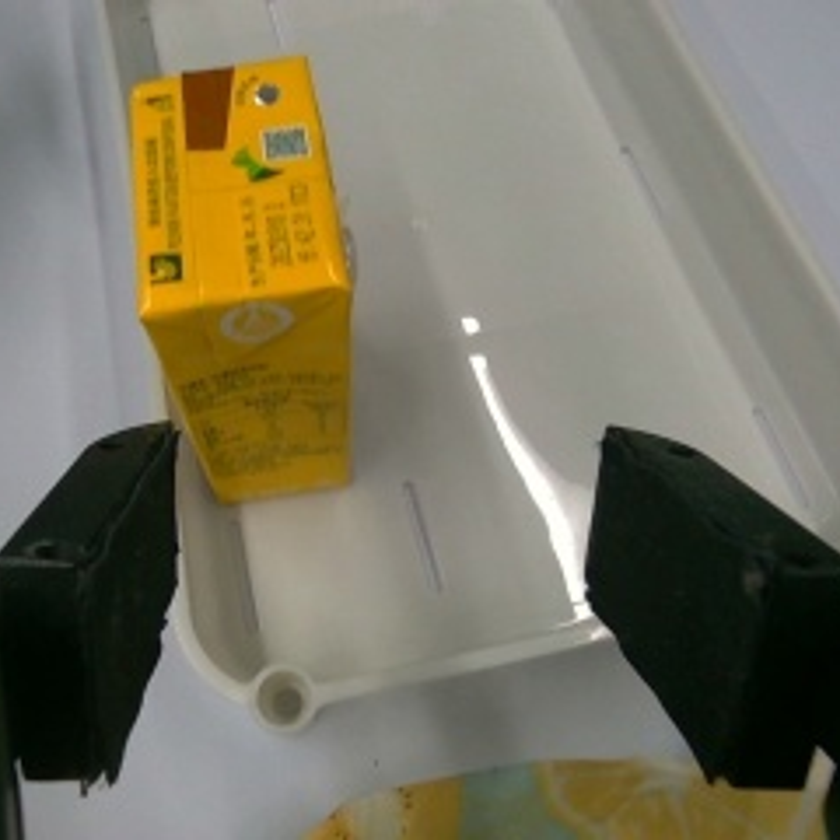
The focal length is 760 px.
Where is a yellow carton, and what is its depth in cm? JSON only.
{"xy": [243, 260], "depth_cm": 14.6}
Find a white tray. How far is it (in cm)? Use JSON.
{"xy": [596, 292], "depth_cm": 27.1}
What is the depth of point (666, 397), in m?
0.252
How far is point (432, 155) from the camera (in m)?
0.301
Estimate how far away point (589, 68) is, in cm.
31.7
